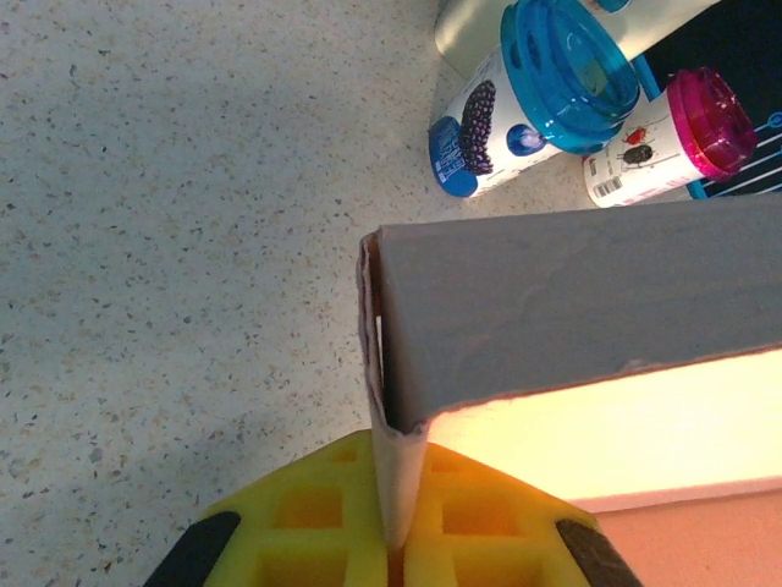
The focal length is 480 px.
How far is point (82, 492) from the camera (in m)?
0.173
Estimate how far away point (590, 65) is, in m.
0.265
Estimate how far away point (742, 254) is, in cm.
7.2
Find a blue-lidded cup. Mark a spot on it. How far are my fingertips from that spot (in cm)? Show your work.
Where the fingertips would meet: pixel (397, 467), depth ≈ 9.3 cm
Blue-lidded cup: pixel (555, 91), depth ≈ 24.5 cm
Forward = object depth − fingertip depth = 24.5 − 9.3 = 15.2 cm
Right of the fingertips ≈ 8.4 cm
Down from the fingertips ≈ -13.9 cm
Total distance = √(forward² + right² + down²) = √(15.2² + 8.4² + (-13.9)²) = 22.2 cm
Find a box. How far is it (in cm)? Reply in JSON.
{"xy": [593, 354], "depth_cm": 5.6}
